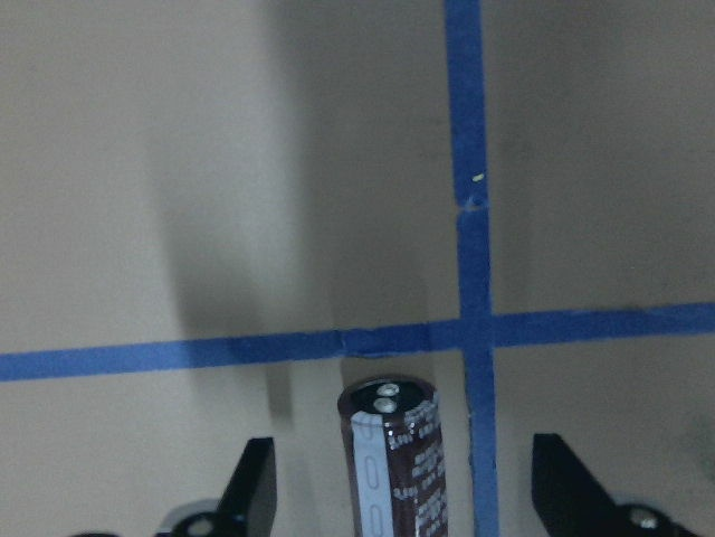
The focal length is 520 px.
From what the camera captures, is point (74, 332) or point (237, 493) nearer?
point (237, 493)

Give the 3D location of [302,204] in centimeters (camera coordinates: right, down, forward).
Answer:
(-1.8, -1.9, 15.7)

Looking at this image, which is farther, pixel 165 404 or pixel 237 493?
pixel 165 404

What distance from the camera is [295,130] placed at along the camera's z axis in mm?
152

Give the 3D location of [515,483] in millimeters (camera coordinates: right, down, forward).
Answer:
(52, 74, 176)

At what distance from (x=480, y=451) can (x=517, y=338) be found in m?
0.042

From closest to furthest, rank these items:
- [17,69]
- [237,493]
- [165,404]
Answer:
[237,493] → [17,69] → [165,404]

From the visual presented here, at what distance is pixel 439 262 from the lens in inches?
6.29

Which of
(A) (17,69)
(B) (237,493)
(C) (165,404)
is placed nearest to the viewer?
(B) (237,493)

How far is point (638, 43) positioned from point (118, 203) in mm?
159

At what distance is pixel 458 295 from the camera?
0.162 meters

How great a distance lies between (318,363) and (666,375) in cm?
11.2

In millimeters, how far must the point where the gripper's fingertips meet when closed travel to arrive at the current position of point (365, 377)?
26

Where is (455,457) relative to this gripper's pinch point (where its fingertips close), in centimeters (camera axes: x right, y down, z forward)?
(2.0, 0.6, 1.5)

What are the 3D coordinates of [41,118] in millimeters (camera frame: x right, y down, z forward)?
(-96, -45, 154)

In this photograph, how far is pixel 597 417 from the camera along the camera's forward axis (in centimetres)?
17.0

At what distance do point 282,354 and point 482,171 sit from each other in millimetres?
85

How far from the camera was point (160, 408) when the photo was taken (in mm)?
175

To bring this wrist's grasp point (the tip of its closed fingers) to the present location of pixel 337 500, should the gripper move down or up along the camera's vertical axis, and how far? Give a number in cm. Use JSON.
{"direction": "down", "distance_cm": 2.3}

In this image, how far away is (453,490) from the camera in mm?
178

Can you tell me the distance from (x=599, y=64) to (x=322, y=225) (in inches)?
3.61

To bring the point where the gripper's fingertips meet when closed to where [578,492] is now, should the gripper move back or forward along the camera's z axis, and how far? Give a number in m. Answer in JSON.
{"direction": "back", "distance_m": 0.043}

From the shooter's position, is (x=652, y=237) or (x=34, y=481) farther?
(x=34, y=481)

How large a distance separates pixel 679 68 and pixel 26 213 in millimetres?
199

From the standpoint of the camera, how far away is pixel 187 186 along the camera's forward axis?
0.157m

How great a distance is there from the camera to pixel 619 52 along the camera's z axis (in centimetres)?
14.4

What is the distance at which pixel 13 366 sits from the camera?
0.174 metres
